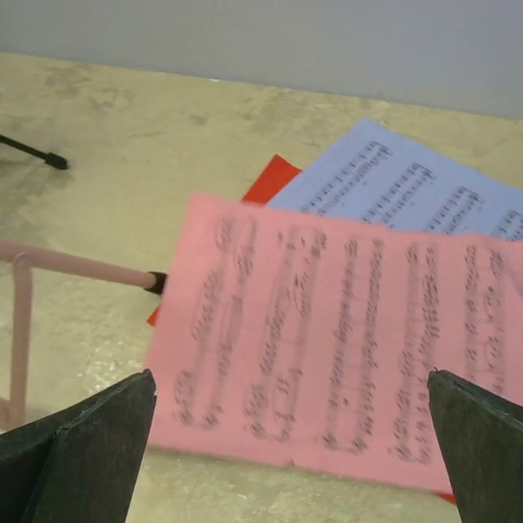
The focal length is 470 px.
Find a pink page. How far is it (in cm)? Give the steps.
Pixel: (351, 338)
Edges: (325, 472), (368, 225)
Span in pixels = √((368 − 325)² + (472 − 225)²) = 251 px
Physical span ≈ 21.7 cm
Depth = focal length × physical span ÷ span in pixels = 470 × 21.7 ÷ 251 = 40.6 cm
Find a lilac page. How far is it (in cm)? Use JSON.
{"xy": [482, 218], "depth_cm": 43.4}
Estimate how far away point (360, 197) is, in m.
0.460
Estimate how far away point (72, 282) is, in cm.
43.5
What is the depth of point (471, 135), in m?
0.492
